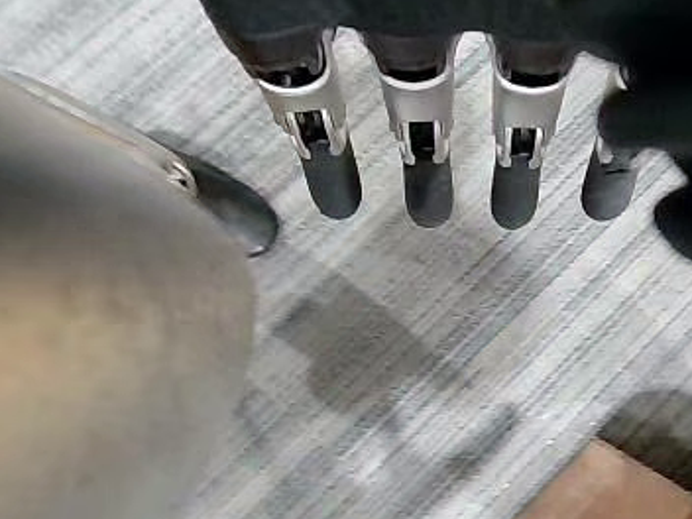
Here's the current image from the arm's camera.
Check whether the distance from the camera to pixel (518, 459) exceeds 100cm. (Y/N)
N
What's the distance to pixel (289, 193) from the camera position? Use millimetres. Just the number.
550
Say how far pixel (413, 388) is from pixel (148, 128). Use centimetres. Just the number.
32
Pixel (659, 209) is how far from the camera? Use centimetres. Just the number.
7
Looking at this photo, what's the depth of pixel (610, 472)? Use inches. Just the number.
20
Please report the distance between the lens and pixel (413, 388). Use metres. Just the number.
0.55
